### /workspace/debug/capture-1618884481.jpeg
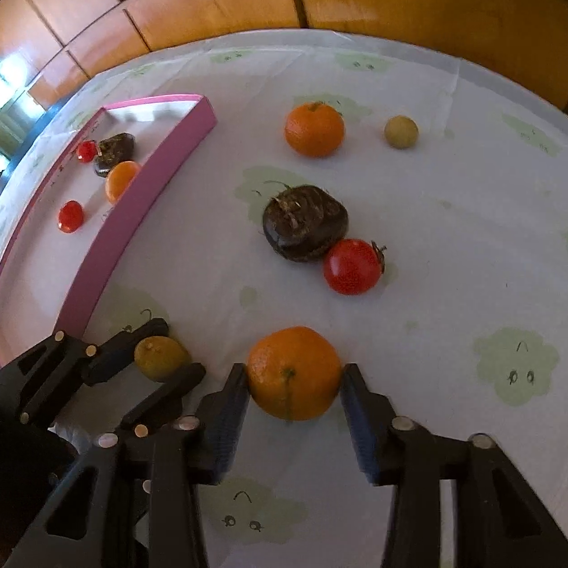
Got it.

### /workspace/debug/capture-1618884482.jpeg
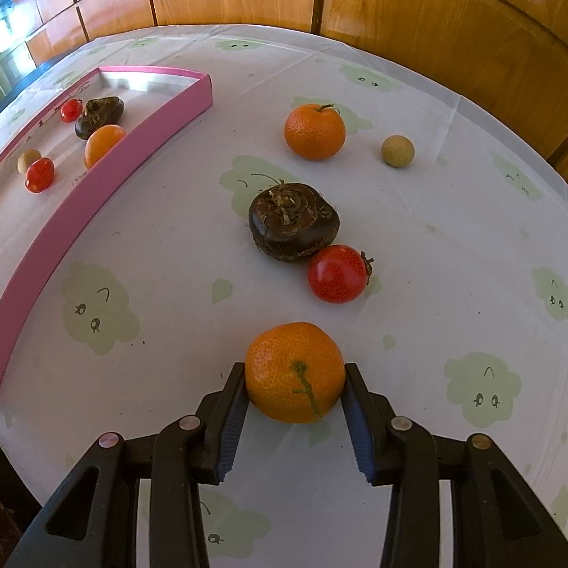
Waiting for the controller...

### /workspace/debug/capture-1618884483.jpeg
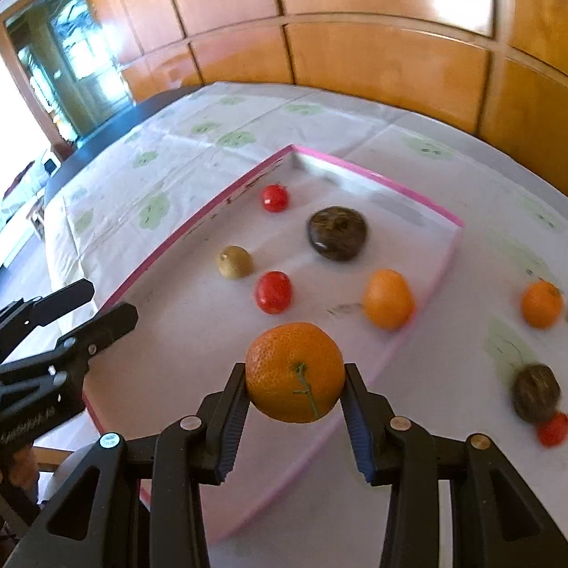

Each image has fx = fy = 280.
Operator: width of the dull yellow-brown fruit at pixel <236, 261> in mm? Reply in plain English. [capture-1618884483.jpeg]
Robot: That'd be about 27 mm.
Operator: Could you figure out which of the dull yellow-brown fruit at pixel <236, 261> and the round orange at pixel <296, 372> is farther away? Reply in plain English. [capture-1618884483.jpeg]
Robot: The dull yellow-brown fruit lies farther out.
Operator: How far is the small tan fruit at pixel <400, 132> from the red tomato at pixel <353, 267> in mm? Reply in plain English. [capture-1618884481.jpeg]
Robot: Straight line: 109 mm.
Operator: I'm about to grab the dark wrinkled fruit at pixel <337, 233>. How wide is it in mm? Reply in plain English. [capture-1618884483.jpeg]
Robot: About 46 mm, judging by the image.
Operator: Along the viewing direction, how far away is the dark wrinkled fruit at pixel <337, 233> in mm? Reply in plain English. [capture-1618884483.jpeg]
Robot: 197 mm or so.
